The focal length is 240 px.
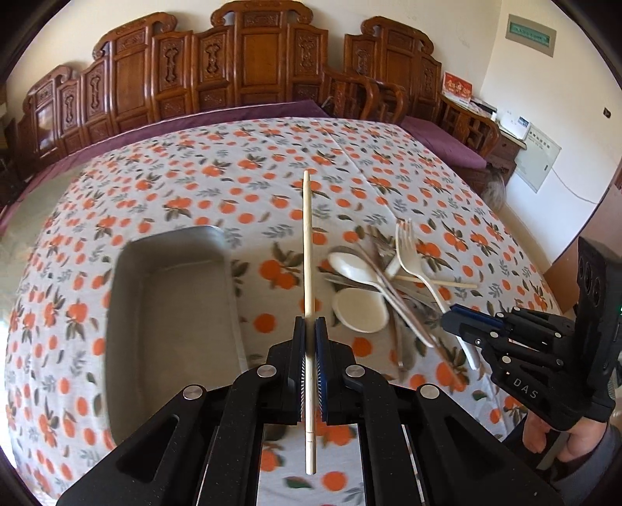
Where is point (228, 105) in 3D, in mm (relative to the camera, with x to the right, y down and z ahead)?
(-417, -810, 968)

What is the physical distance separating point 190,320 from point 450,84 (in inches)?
74.97

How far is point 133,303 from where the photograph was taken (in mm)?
201

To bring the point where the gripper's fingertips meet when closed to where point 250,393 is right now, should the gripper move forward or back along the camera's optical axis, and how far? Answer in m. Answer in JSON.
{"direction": "back", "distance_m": 0.067}

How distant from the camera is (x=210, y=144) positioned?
0.45 metres

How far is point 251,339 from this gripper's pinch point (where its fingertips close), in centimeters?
10.5

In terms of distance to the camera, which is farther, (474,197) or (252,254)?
(474,197)

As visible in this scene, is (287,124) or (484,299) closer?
(484,299)

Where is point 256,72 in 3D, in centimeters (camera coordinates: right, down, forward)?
(-27.3, -96.8, 89.3)

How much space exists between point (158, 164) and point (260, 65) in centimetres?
92.7

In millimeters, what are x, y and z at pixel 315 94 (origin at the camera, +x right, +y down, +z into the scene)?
(23, -910, 1044)

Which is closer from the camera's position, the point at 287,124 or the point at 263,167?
the point at 263,167

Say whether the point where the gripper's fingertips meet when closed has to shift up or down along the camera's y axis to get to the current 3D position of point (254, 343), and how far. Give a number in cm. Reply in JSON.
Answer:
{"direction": "down", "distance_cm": 3.8}

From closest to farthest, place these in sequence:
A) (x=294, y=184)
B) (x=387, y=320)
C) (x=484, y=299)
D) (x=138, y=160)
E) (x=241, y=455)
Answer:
(x=241, y=455), (x=387, y=320), (x=484, y=299), (x=294, y=184), (x=138, y=160)

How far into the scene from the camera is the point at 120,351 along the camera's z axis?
0.502 ft

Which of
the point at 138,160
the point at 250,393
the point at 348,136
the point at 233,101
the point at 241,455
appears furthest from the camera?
the point at 233,101

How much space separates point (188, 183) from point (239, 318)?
0.876 ft

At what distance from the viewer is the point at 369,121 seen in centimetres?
64.8

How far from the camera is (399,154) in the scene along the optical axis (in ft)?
1.66

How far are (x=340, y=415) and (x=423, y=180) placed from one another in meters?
0.49

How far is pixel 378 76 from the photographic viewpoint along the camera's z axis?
102.4cm

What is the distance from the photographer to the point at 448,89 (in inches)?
43.61

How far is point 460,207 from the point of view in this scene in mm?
401

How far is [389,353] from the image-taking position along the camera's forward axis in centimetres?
21.6

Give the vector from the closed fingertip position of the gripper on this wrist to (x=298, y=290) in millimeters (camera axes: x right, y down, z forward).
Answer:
(-12, -7, 120)

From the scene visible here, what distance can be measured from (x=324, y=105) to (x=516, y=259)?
1.05 meters

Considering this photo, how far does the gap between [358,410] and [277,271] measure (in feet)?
0.69
